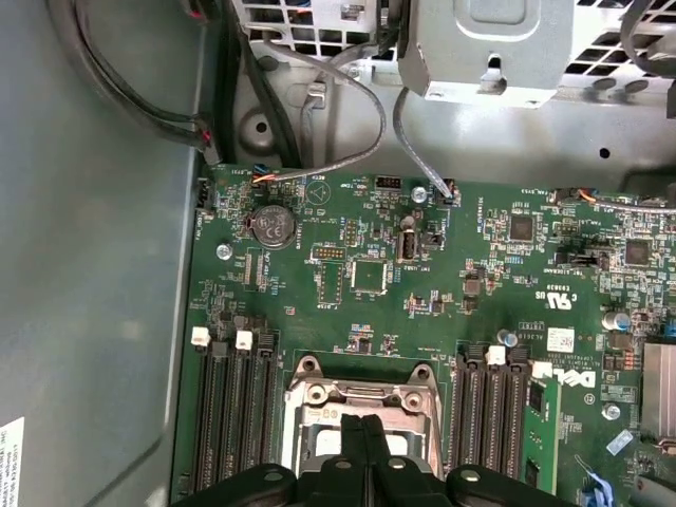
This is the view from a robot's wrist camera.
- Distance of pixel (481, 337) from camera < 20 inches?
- Yes.
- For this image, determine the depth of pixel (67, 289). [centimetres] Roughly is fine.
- Somewhere near 12 centimetres.
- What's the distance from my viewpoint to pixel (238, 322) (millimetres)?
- 204 millimetres or so.
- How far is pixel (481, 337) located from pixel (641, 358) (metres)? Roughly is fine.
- Somewhere around 0.08 metres.
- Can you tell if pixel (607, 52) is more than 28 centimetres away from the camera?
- No.
